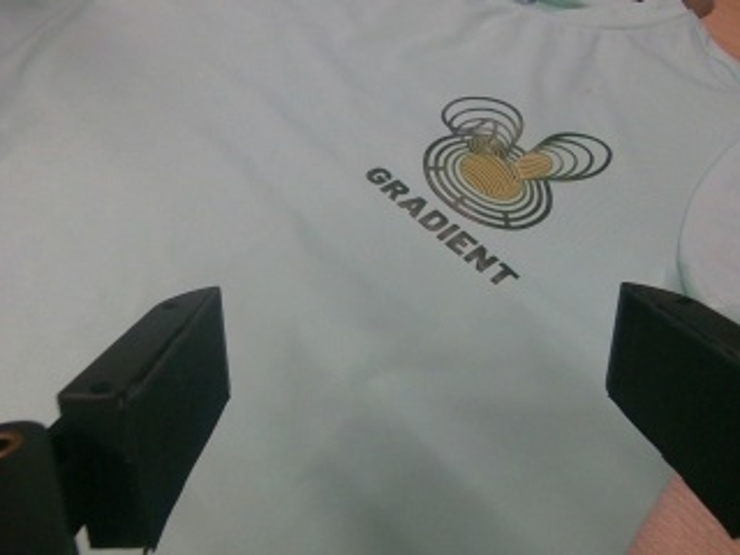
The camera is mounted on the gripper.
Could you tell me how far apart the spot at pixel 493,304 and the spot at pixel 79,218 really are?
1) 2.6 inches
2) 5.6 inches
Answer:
2
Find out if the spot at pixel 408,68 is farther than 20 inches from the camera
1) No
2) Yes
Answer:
1
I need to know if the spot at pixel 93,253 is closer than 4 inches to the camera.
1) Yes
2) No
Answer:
2
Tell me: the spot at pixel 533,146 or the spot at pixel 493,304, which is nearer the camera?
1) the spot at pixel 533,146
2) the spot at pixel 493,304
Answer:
2
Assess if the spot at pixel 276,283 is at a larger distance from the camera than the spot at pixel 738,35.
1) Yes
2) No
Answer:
2
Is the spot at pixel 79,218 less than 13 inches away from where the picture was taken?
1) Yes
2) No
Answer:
1
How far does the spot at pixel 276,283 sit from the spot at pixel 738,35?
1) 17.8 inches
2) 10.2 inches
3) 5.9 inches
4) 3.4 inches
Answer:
2
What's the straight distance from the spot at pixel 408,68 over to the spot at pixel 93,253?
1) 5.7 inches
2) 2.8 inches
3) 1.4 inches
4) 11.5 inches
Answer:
1
